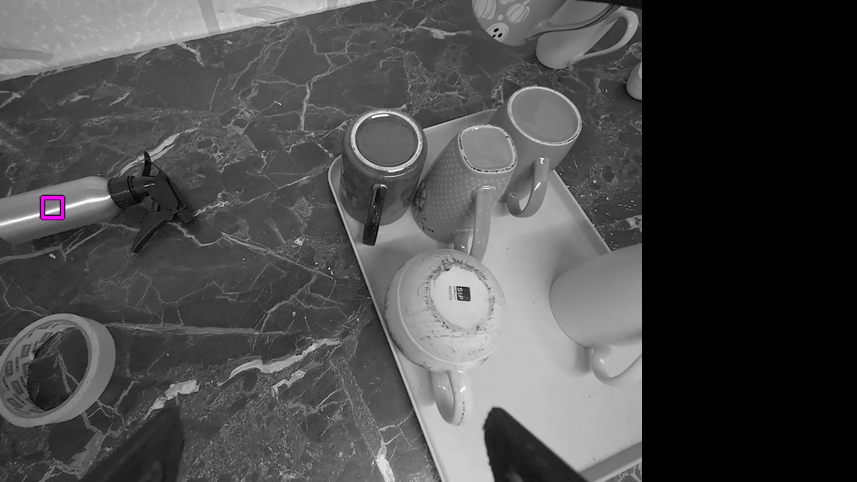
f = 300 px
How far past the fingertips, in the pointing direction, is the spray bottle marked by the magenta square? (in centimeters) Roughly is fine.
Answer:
25 centimetres.
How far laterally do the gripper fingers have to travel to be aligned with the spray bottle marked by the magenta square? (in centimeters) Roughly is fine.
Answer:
Left: 30 centimetres.
